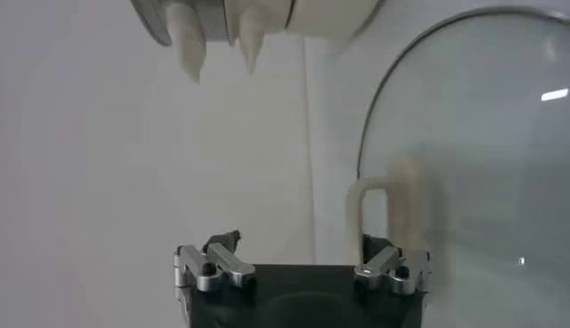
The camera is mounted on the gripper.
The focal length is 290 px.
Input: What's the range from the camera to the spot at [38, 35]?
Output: Close to 55.8 centimeters.
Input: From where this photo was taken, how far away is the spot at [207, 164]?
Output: 58.8 centimeters, roughly.
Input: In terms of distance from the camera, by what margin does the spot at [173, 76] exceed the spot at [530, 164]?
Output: Looks like 43.7 centimeters.
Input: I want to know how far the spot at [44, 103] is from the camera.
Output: Around 55.7 centimeters.
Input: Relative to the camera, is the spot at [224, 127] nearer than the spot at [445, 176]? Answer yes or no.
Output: no
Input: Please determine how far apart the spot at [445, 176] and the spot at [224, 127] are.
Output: Just about 46.1 centimeters.
